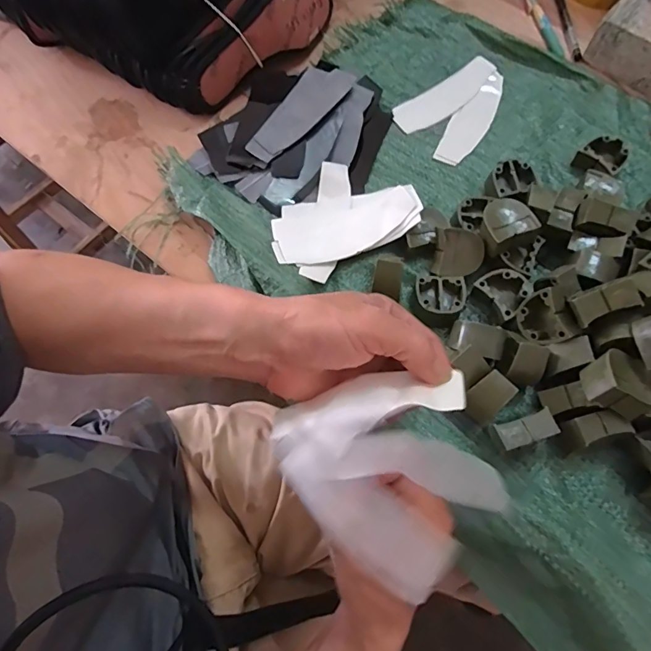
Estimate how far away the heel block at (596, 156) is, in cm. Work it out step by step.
Endpoints: (574, 156), (628, 156)
True size ~ 5.5 cm
Size in the image = 628 - 574 = 54 px
Focal length ~ 440 px
Distance from the camera = focal length * true size / size in the image = 440 * 5.5 / 54 = 44.8 cm
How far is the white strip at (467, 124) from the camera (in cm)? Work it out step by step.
Endpoints: (501, 75), (439, 161)
True size ~ 11.8 cm
Size in the image = sqrt((501 - 439)**2 + (161 - 75)**2) = 106 px
Distance from the camera = focal length * true size / size in the image = 440 * 11.8 / 106 = 49.0 cm
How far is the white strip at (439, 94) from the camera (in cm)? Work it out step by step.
Endpoints: (399, 127), (496, 67)
True size ~ 13.1 cm
Size in the image = sqrt((496 - 399)**2 + (127 - 67)**2) = 114 px
Distance from the camera = focal length * true size / size in the image = 440 * 13.1 / 114 = 50.6 cm
